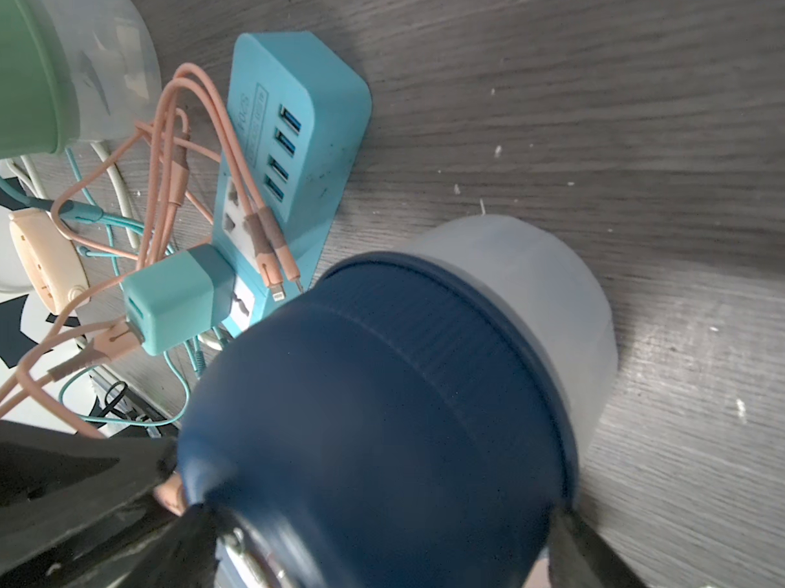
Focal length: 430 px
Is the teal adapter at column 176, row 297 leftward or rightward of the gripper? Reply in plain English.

I'm going with left.

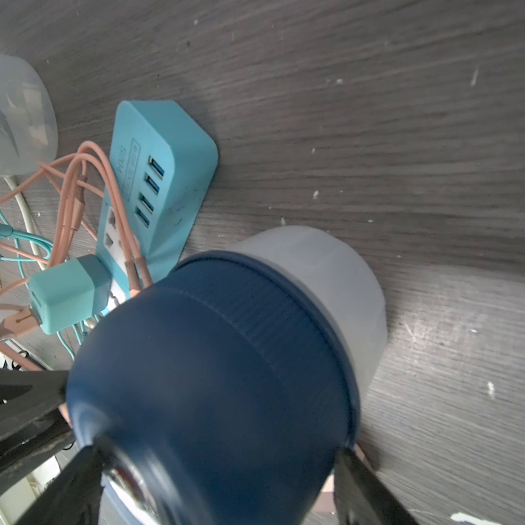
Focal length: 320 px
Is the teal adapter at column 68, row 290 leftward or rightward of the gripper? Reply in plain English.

I'm going with left.

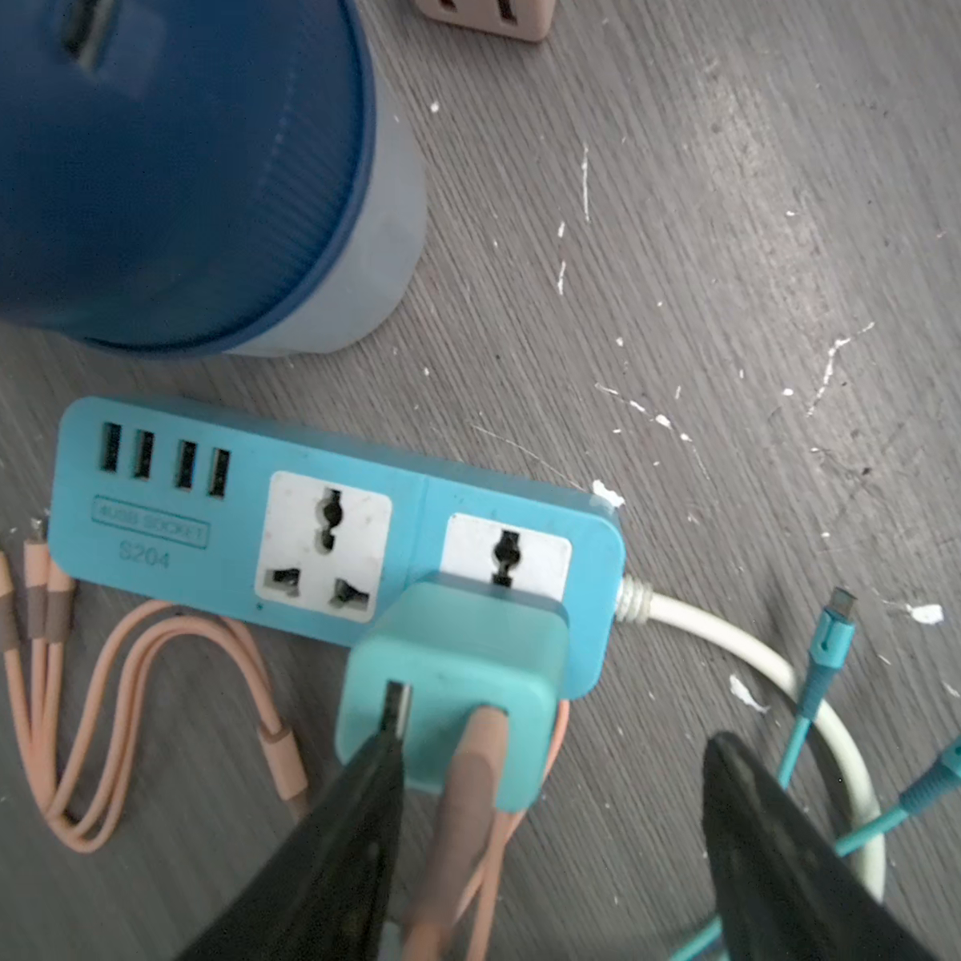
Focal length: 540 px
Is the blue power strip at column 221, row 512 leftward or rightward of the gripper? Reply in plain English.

I'm going with left.

